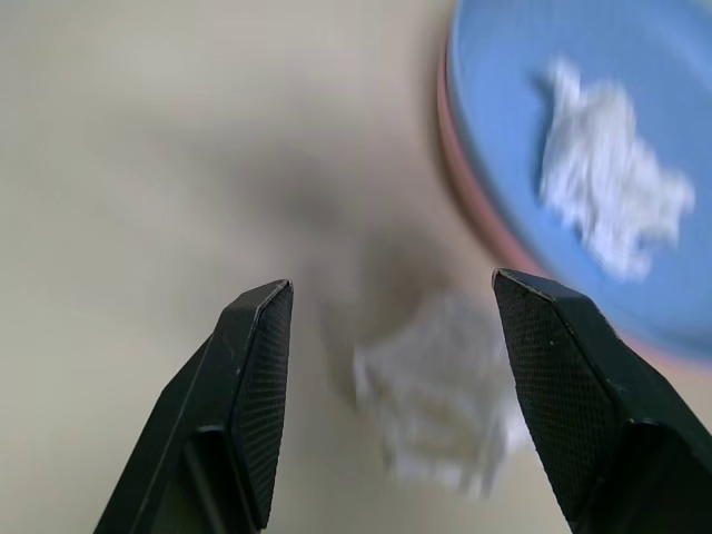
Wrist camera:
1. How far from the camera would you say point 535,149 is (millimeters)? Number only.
175
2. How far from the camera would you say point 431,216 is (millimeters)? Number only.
169
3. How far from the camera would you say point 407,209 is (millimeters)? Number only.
168
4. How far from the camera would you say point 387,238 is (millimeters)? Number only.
162
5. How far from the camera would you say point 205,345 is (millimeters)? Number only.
69
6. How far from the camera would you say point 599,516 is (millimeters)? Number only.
63
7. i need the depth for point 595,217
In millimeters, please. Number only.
175
